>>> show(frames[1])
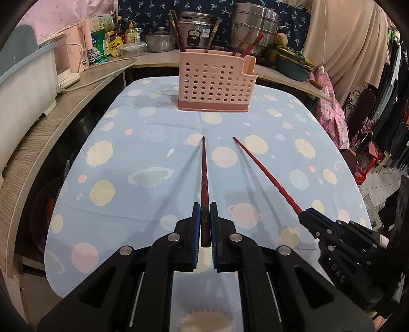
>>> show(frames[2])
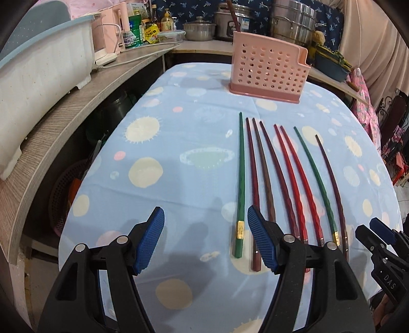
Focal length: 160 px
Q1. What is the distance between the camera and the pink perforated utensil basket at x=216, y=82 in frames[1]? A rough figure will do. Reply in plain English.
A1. From the lens, the pink perforated utensil basket at x=216, y=82 in frames[1] is about 32 cm away.

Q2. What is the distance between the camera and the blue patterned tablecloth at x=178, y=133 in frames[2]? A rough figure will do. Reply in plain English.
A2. The image puts the blue patterned tablecloth at x=178, y=133 in frames[2] at a depth of 24 cm.

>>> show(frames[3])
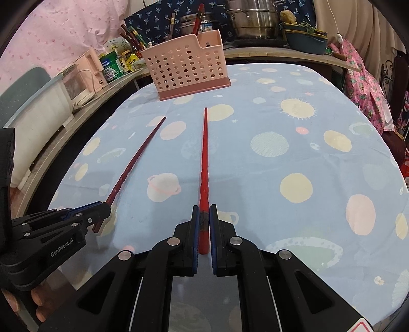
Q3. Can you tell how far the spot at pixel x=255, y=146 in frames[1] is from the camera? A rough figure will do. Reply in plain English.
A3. Seen from the camera, the spot at pixel x=255, y=146 in frames[1] lies at a depth of 31 cm.

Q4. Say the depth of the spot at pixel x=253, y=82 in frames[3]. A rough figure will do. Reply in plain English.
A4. Measured from the camera, the spot at pixel x=253, y=82 in frames[3] is 32 cm away.

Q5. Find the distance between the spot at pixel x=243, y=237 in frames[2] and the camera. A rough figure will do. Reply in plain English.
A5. Relative to the camera, the spot at pixel x=243, y=237 in frames[2] sits at a depth of 15 cm.

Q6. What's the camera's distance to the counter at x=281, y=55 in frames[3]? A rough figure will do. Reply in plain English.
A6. From the lens, the counter at x=281, y=55 in frames[3] is about 45 cm away.

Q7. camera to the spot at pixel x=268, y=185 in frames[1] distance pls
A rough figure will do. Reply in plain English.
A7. Measured from the camera, the spot at pixel x=268, y=185 in frames[1] is 25 cm away.

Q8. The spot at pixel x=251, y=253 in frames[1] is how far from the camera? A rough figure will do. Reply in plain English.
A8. The scene depth at the spot at pixel x=251, y=253 in frames[1] is 6 cm.

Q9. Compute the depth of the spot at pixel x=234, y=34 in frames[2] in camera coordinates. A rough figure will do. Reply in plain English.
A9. The depth of the spot at pixel x=234, y=34 in frames[2] is 23 cm.

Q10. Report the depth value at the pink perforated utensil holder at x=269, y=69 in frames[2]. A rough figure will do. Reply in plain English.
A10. The pink perforated utensil holder at x=269, y=69 in frames[2] sits 27 cm from the camera.

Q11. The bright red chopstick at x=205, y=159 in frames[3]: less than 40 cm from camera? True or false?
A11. true

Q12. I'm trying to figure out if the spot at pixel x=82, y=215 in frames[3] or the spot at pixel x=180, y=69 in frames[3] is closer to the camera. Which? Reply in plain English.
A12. Of the spot at pixel x=180, y=69 in frames[3] and the spot at pixel x=82, y=215 in frames[3], the one nearer the lens is the spot at pixel x=82, y=215 in frames[3].

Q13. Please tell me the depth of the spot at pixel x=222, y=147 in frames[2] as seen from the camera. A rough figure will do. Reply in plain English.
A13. From where the picture was taken, the spot at pixel x=222, y=147 in frames[2] is about 22 cm away.

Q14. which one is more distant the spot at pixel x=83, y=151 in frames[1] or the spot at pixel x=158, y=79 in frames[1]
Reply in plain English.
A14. Between the spot at pixel x=158, y=79 in frames[1] and the spot at pixel x=83, y=151 in frames[1], the one that lies farther from the camera is the spot at pixel x=158, y=79 in frames[1].

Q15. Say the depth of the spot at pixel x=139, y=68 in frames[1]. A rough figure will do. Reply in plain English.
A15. Looking through the camera, the spot at pixel x=139, y=68 in frames[1] is about 56 cm away.

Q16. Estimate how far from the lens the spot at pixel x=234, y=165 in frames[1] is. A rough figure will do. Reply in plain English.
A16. Looking through the camera, the spot at pixel x=234, y=165 in frames[1] is about 27 cm away.

